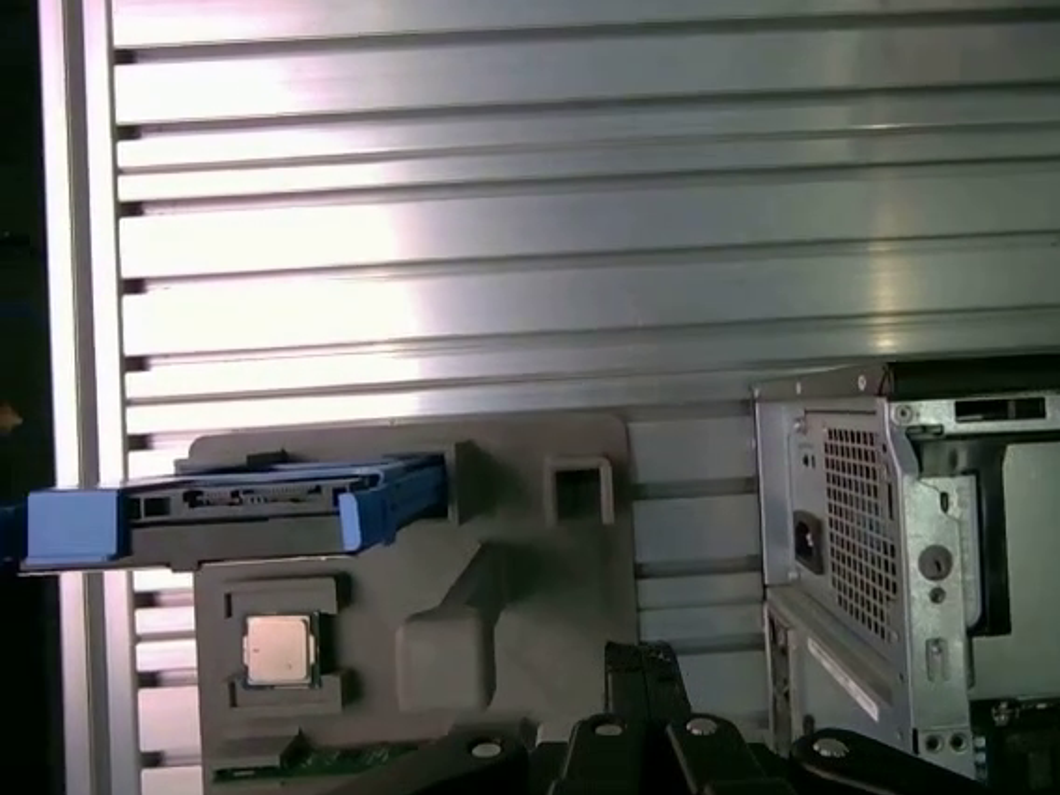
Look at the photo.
Q1. Pulling the disk toward the side edge of the photo it's closest to: left or right?
A1. Left.

Q2. Suppose we store range-from-camera for the processor chip seen at column 282, row 646 and the disk. Which gets the minimum of the two ranges, the processor chip seen at column 282, row 646 or the disk?
A2. The disk.

